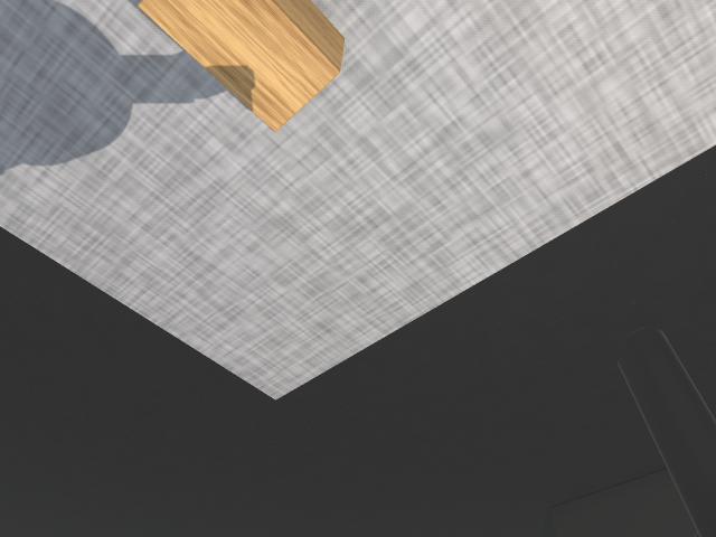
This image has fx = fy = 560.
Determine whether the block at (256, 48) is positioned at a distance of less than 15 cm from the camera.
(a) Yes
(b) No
b
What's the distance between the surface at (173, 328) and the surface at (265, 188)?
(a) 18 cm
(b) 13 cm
a
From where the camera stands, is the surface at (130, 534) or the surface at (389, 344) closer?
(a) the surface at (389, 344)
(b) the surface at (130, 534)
a
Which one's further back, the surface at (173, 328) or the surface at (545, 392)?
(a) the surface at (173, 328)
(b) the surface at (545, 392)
b
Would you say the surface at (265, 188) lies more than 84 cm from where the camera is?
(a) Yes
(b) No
b
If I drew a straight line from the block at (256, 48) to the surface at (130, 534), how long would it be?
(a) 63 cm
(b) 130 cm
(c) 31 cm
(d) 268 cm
d
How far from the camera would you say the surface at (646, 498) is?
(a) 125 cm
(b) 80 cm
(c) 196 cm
c
